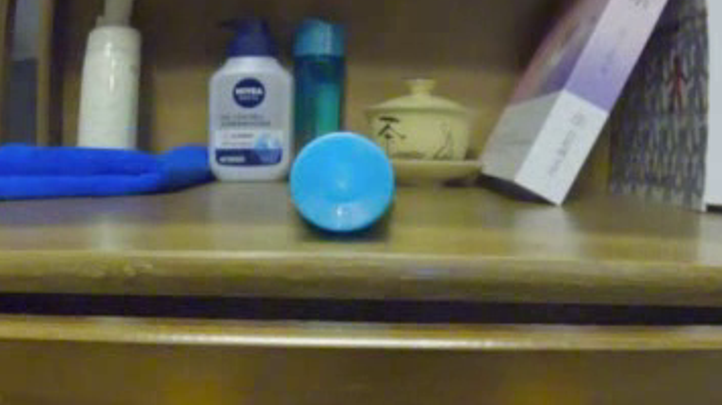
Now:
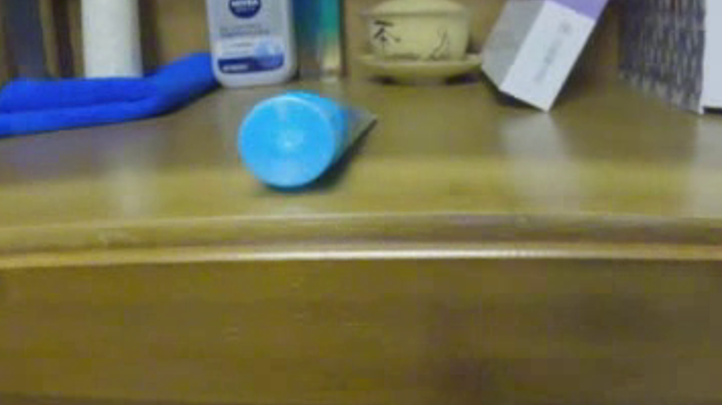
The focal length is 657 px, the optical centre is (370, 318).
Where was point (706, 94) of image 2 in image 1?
[707, 191]
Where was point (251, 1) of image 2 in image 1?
[254, 89]
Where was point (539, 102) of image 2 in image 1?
[552, 195]
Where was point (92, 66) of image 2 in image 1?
[88, 141]
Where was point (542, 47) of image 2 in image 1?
[556, 139]
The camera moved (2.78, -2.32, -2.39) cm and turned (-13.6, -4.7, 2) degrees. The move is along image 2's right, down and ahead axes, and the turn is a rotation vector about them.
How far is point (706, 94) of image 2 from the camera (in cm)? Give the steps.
Same point in image 1: (707, 191)
Lens distortion: too large to triangulate
Depth ≈ 31.6 cm
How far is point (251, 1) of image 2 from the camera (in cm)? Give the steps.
Same point in image 1: (254, 89)
Lens distortion: too large to triangulate
Depth ≈ 40.8 cm
